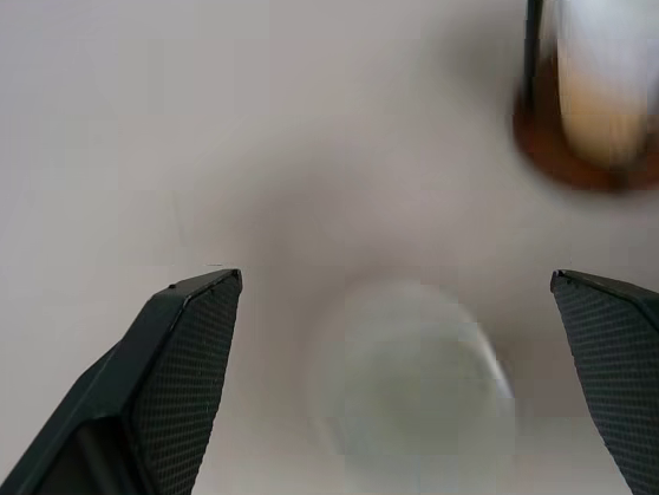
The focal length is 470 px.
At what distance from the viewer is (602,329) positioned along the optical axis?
8.3 centimetres

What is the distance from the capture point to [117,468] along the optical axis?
0.195 feet

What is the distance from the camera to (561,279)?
0.100m

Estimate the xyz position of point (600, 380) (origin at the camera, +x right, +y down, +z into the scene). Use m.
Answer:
(0.050, 0.025, 0.084)

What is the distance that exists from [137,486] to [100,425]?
1.1 centimetres

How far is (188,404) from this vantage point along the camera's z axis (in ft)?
0.242

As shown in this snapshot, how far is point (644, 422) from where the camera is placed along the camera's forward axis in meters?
0.071

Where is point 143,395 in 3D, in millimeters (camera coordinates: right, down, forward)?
(-24, 19, 61)

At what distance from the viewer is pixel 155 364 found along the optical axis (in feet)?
0.211

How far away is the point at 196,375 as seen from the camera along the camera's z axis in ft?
0.256

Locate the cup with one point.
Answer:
(421, 391)

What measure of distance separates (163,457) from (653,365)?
7.4 centimetres

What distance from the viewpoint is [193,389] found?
7.6 cm
